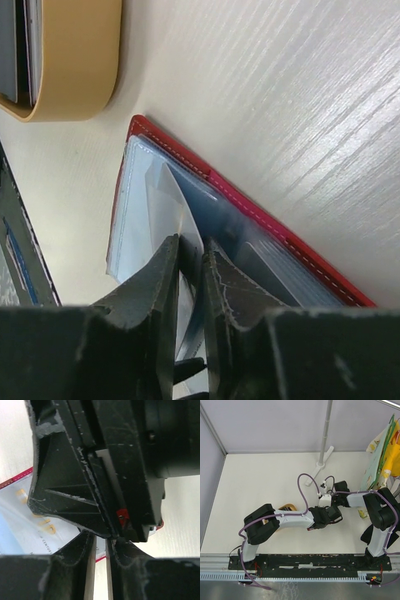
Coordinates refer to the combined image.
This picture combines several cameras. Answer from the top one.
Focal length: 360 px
### Am I closer to the credit cards located at (2, 42) or to the card holder located at (135, 209)?
The card holder

